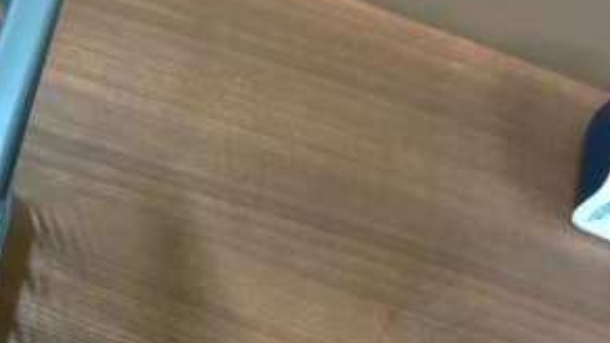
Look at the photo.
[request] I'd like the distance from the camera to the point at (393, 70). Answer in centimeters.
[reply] 62.4 centimeters
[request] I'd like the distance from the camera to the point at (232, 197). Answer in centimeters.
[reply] 52.0 centimeters
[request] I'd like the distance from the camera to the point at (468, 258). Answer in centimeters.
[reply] 56.1 centimeters
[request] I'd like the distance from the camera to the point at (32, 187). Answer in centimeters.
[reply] 47.3 centimeters
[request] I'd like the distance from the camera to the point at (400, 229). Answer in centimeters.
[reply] 55.3 centimeters
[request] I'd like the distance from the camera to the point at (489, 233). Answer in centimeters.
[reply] 57.8 centimeters
